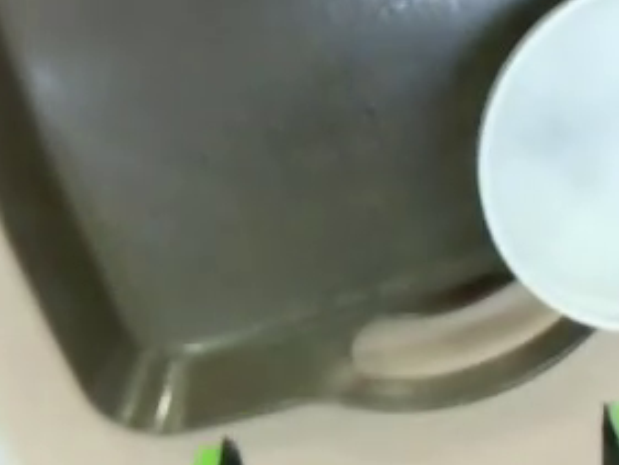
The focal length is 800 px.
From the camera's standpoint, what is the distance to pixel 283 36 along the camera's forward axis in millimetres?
258

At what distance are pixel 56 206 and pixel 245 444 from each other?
12.0cm

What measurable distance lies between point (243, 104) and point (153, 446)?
0.477 ft

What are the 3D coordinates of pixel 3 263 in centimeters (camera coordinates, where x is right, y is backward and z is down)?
(-11.6, -28.9, 1.3)

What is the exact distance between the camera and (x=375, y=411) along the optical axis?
30.4 centimetres

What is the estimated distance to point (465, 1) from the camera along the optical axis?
25.4 cm

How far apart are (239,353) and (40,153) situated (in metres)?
0.105

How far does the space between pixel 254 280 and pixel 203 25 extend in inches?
3.70

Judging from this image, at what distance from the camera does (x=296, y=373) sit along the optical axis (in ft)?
0.988

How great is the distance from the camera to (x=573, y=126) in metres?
0.250

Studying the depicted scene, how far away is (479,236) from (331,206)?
0.055 meters

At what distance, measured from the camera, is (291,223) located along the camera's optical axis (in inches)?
11.11

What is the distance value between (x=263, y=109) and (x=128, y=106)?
0.047m

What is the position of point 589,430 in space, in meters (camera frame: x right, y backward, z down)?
(0.119, -0.326, 0.088)

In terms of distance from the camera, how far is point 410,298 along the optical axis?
292 mm

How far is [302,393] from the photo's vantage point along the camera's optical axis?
303 millimetres

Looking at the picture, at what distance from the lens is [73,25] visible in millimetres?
256

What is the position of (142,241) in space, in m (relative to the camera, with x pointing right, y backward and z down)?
(-0.061, -0.288, 0.004)
